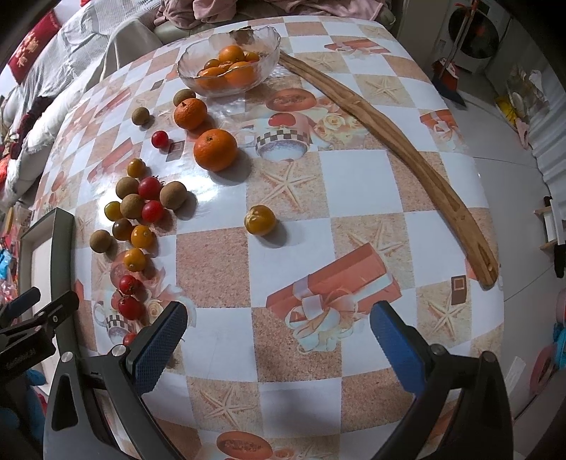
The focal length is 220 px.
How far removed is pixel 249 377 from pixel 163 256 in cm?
12.8

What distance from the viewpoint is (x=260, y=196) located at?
17.8 centimetres

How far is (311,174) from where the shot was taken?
177 millimetres

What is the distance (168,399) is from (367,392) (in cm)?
18.1

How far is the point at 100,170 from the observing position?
8.40 inches

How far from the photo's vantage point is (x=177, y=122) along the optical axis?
0.186m

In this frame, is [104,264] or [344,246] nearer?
[344,246]

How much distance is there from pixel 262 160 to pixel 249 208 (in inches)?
1.84

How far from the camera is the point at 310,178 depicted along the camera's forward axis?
0.176 metres

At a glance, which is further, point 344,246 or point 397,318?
point 344,246

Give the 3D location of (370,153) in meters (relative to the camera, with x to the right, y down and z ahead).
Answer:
(0.085, -0.081, 0.175)

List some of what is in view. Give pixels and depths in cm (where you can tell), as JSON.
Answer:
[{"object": "glass bowl", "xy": [226, 42]}, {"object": "long wooden stick", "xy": [407, 149], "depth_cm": 16.1}]

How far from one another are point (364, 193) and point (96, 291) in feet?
0.968

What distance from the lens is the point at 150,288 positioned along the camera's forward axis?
17.2 centimetres

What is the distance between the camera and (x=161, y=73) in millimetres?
246

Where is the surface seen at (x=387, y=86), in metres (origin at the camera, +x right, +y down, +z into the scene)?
(0.134, -0.189, 0.190)

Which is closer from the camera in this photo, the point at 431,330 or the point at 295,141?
the point at 431,330

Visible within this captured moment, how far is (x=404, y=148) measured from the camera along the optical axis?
0.528 ft
